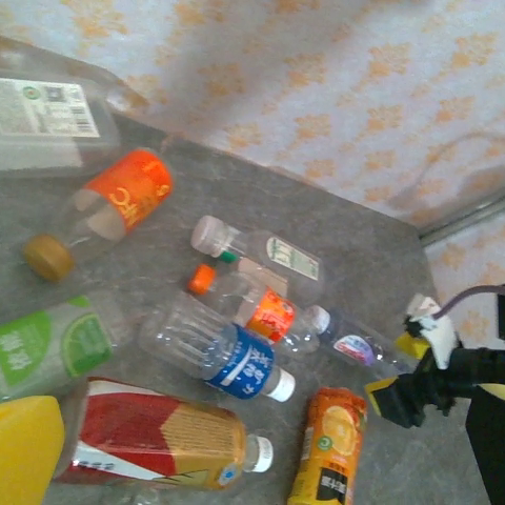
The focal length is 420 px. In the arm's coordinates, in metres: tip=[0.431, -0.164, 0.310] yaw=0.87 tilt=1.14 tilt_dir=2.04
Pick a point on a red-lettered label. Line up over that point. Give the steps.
Red-lettered label: pixel (270, 321)
Spot straight below the gripper: (2, 468)
Error right in the image: about 0.204 m
Error up in the image: about 0.145 m
Image right, in the arm's axes = (cos(yaw), sin(yaw)) = (cos(0.87), sin(0.87)) = (0.645, 0.764)
Image up, in the arm's axes = (-sin(yaw), cos(yaw)) = (-0.764, 0.645)
Move = error right * image right + error up * image up = 0.204 * (0.645, 0.764) + 0.145 * (-0.764, 0.645) = (0.021, 0.249) m
Goal = tip + move = (0.431, -0.164) + (0.021, 0.249) = (0.452, 0.085) m
Length of the move = sqrt(0.021^2 + 0.249^2) = 0.250 m
Lined up already (within 0.02 m)? 0.250 >= 0.02, so no
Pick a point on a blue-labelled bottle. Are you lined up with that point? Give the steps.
Blue-labelled bottle: pixel (184, 331)
Spot straight below the gripper: (2, 468)
Error right in the image: about 0.101 m
Error up in the image: about 0.108 m
Image right, in the arm's axes = (cos(yaw), sin(yaw)) = (cos(0.87), sin(0.87)) = (0.645, 0.764)
Image up, in the arm's axes = (-sin(yaw), cos(yaw)) = (-0.764, 0.645)
Move = error right * image right + error up * image up = 0.101 * (0.645, 0.764) + 0.108 * (-0.764, 0.645) = (-0.017, 0.147) m
Goal = tip + move = (0.431, -0.164) + (-0.017, 0.147) = (0.414, -0.017) m
Length of the move = sqrt((-0.017)^2 + 0.147^2) = 0.148 m
Lined up (within 0.02 m)? 0.148 >= 0.02, so no
